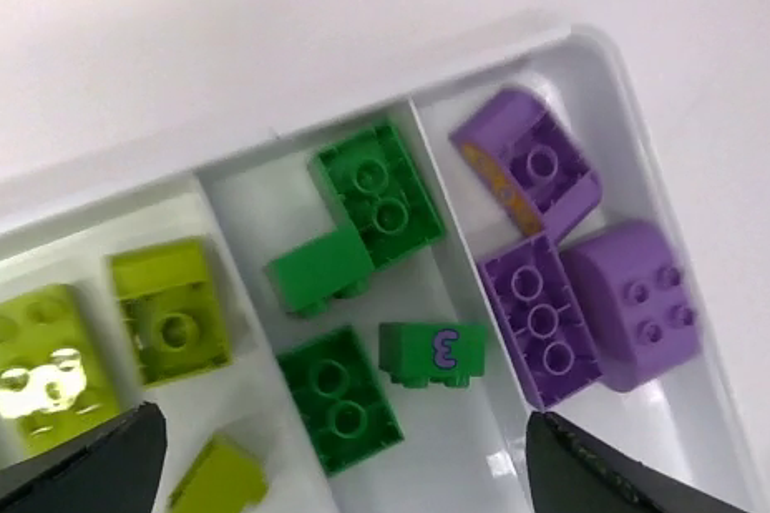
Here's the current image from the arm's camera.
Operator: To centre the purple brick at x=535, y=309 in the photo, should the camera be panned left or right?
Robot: right
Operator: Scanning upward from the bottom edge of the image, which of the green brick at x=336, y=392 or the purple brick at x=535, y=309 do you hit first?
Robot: the green brick
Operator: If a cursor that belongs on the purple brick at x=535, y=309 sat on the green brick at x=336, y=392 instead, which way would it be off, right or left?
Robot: left
